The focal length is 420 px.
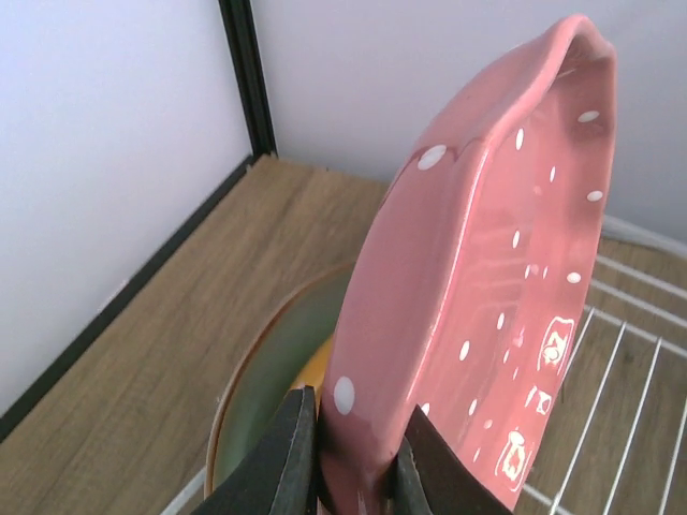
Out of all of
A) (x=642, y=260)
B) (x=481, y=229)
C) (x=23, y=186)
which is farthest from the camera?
(x=642, y=260)

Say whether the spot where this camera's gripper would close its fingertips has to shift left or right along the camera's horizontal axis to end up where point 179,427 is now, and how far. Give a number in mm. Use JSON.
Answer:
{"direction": "left", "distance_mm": 152}

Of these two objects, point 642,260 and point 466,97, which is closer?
point 466,97

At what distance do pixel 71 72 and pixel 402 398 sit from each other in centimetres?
45.3

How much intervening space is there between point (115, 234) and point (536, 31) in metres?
0.513

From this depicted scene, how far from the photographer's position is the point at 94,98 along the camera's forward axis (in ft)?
1.342

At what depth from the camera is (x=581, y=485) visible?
33.4cm

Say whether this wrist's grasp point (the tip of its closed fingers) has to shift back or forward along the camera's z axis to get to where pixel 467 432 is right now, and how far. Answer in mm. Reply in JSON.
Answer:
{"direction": "forward", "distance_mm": 84}

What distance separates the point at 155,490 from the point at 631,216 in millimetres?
614

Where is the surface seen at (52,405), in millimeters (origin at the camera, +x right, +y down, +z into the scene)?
(-281, 136, 394)

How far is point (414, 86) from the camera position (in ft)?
1.763

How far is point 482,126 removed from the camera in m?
0.078

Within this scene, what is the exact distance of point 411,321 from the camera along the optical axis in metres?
0.071

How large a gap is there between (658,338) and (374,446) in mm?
468

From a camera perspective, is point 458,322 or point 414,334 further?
point 458,322

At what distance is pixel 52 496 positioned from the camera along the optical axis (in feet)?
1.122

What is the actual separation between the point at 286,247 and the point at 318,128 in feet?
0.757

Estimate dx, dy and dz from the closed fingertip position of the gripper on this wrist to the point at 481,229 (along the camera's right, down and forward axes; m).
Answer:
(0.046, -0.046, 0.051)

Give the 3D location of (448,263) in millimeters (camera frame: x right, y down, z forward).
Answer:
(17, 0, 70)

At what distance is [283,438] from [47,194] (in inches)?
17.08

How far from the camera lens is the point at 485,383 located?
0.185m

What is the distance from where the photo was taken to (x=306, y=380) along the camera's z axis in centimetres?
20.1

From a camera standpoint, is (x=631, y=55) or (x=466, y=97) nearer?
(x=466, y=97)

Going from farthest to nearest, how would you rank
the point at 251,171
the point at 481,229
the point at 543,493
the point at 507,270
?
the point at 251,171 > the point at 543,493 > the point at 507,270 > the point at 481,229

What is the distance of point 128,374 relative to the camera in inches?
16.20

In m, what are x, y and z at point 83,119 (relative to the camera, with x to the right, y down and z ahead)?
(-0.257, -0.137, 0.403)

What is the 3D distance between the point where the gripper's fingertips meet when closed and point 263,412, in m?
0.122
